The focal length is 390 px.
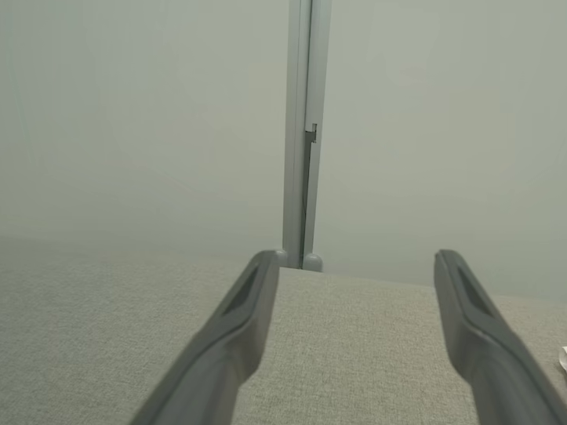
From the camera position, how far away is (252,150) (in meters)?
0.750

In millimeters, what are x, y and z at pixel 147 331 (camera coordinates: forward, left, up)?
(332, 110, -97)

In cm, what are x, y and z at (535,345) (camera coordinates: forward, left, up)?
(32.3, -23.3, -12.5)

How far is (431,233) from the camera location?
708 millimetres

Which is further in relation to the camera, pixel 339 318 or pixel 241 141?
pixel 241 141

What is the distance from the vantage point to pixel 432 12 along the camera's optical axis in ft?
1.961

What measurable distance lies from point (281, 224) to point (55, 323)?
0.483m

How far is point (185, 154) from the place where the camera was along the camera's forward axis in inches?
30.90

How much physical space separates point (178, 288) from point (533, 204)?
0.608 meters

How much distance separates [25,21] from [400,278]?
2.764 ft

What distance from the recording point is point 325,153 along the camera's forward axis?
0.716 m

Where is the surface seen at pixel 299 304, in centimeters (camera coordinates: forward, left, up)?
(38.0, -1.5, -9.1)

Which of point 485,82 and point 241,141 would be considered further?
point 241,141

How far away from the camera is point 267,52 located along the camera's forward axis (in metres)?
0.687

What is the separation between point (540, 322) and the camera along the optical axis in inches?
14.38

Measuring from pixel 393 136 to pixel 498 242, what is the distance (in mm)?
285

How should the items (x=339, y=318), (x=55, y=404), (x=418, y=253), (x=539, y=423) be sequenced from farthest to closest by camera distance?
(x=418, y=253) → (x=339, y=318) → (x=55, y=404) → (x=539, y=423)

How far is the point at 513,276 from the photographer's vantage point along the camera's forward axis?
0.688 meters

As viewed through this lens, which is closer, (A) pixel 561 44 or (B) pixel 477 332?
(B) pixel 477 332

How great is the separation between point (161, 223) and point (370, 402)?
67.4 cm

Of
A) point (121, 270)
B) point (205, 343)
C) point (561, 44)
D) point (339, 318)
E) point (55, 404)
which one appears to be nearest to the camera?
point (205, 343)

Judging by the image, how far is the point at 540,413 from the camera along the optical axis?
0.179 feet

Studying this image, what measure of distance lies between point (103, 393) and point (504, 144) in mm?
656
